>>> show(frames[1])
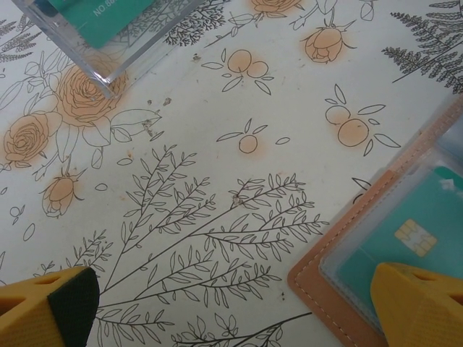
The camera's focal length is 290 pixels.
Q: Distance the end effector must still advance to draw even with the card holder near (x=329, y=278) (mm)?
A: 7mm
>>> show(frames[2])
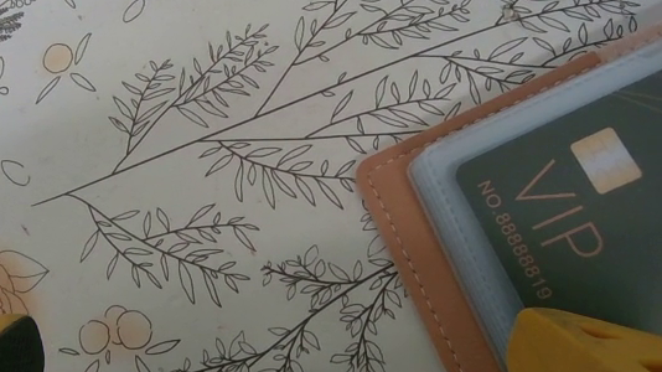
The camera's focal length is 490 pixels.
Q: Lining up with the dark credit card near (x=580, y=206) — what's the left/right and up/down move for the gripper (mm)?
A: right 59mm / up 23mm
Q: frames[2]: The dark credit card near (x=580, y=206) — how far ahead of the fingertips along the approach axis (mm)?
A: 11mm
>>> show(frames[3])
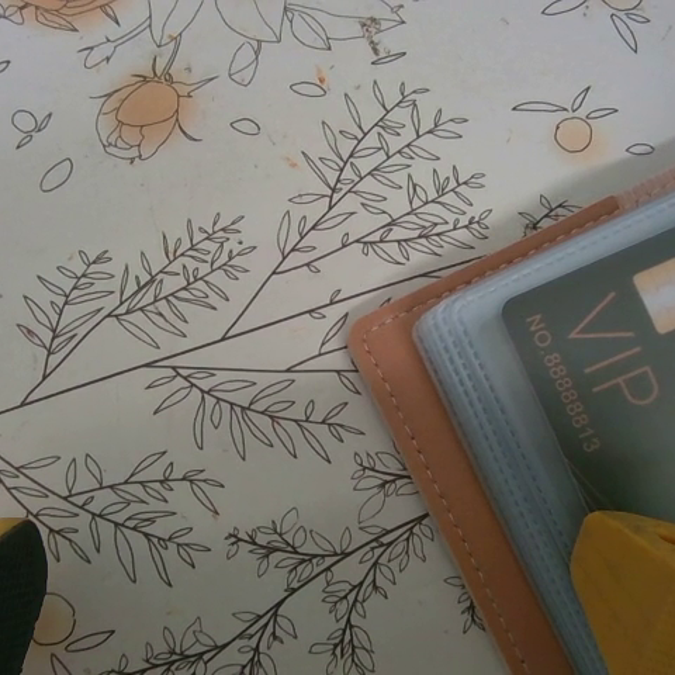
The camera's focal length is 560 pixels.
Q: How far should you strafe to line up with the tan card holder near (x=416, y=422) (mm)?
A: right 20mm
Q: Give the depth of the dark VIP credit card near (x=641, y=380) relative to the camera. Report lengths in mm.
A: 93mm
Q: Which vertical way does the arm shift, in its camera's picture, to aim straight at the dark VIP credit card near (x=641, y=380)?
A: up
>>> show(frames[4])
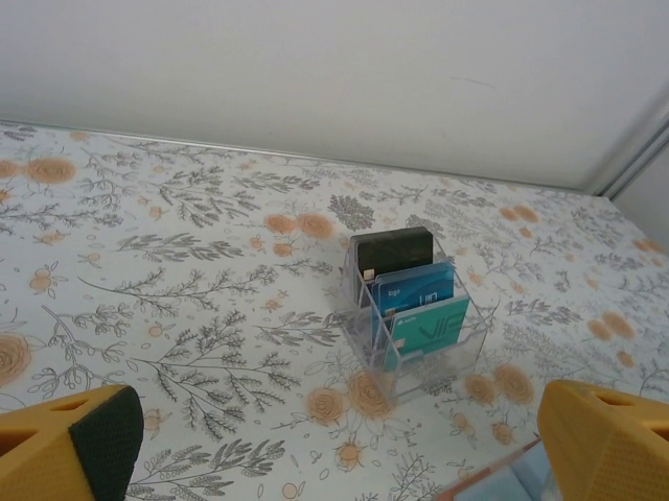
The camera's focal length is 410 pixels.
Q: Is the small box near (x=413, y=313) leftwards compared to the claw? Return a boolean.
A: false
